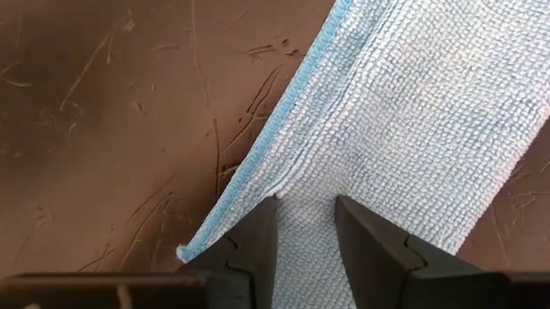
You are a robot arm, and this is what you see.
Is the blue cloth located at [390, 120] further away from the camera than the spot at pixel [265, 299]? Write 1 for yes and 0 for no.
1
